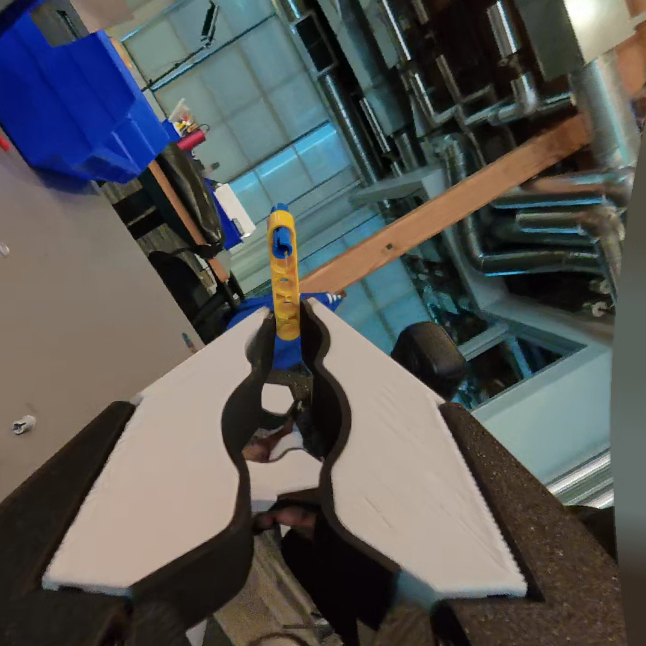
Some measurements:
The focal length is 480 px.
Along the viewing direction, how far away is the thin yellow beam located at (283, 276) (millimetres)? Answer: Approximately 139 mm.
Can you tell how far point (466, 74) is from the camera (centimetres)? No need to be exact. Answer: 413 cm.
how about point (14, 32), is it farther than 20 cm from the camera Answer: Yes
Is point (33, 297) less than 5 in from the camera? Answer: No
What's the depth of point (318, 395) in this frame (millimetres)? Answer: Somewhere near 106 mm.
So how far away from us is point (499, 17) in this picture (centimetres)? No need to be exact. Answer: Point (499, 17) sits about 276 cm away.
